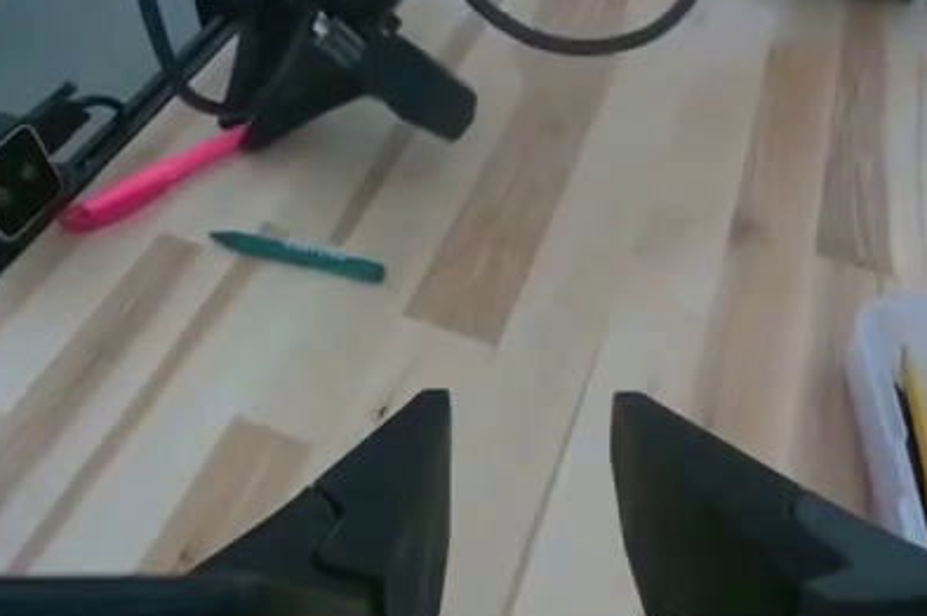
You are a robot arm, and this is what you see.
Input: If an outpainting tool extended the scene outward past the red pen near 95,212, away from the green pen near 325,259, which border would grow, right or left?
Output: left
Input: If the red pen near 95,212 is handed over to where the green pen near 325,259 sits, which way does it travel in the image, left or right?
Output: right
